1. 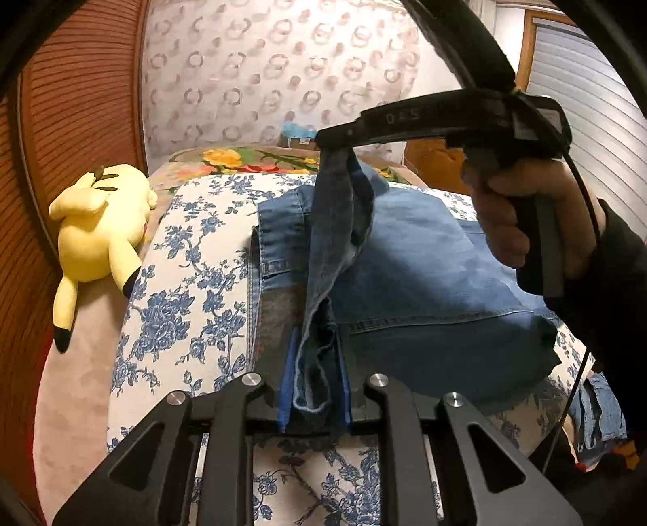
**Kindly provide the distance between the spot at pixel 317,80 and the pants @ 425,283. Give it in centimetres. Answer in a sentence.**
My estimate is 199.8 cm.

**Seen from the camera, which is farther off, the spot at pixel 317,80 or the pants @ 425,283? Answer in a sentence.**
I think the spot at pixel 317,80.

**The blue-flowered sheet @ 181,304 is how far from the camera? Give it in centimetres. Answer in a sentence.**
Its depth is about 18.4 cm.

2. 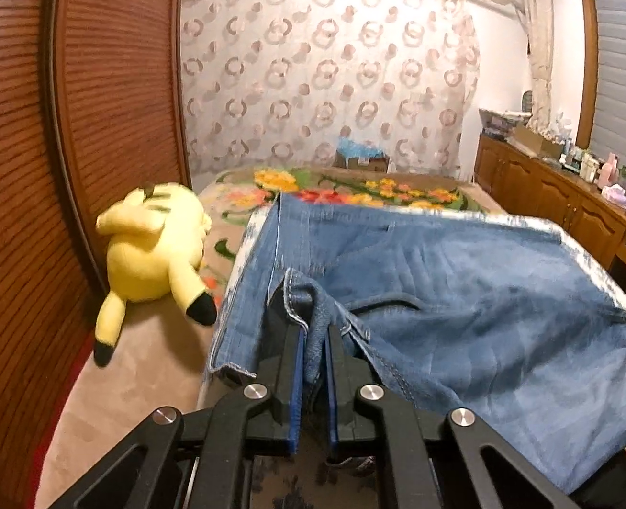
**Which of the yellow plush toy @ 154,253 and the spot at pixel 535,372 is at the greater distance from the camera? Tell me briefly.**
the yellow plush toy @ 154,253

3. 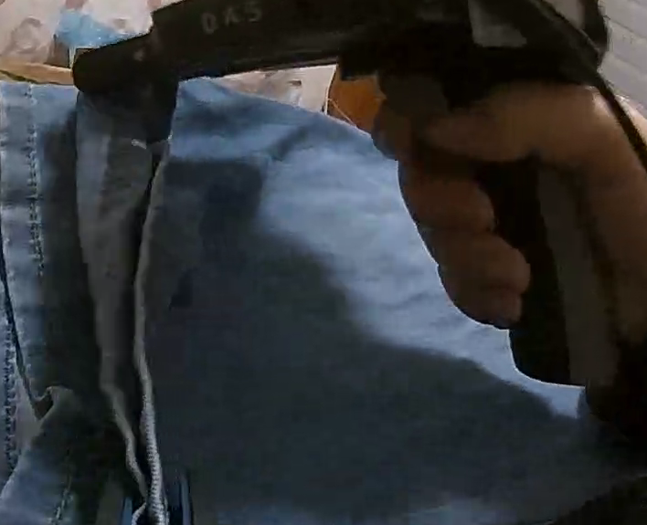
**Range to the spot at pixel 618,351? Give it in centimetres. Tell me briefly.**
14.3 cm.

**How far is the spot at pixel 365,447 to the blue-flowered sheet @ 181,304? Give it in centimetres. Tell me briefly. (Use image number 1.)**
Just about 17.5 cm.

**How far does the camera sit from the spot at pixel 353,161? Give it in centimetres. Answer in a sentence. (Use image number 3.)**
It's 29.1 cm away.

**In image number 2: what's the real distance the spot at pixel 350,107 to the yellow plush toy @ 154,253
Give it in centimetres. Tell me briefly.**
About 181.8 cm.

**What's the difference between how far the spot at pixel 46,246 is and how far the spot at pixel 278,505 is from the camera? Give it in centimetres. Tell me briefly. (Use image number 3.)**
by 3.3 cm

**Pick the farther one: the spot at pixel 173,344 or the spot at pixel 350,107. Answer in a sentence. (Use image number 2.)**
The more distant is the spot at pixel 350,107.

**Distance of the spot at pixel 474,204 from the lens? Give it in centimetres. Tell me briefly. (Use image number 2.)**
Depth: 127.4 cm.

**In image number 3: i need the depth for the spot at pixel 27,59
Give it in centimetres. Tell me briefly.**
171.5 cm, roughly.

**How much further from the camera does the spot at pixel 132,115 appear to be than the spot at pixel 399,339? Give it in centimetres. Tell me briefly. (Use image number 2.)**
About 48.9 cm.

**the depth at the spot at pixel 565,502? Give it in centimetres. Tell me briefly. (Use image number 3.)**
Somewhere near 15.3 cm.

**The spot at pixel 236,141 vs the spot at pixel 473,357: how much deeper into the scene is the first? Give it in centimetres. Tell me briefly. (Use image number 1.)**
155.9 cm.

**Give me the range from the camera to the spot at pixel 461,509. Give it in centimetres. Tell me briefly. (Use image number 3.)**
14.5 cm from the camera.

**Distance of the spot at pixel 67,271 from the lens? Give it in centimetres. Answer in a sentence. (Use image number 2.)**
Its depth is about 51.9 cm.

